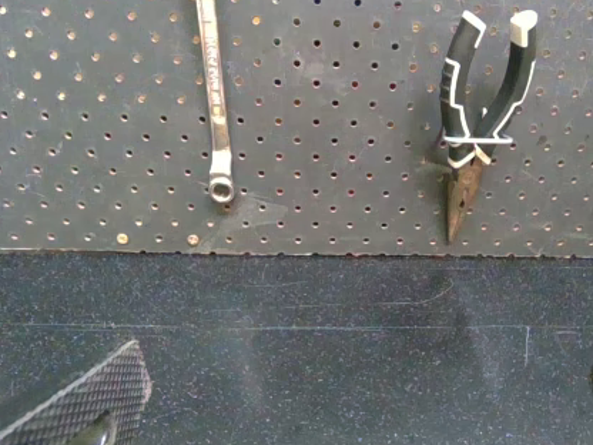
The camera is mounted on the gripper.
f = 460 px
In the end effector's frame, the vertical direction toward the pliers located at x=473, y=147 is down.
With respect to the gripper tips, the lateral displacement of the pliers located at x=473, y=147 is 6 centimetres to the right.
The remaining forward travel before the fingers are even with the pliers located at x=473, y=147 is 22 centimetres.
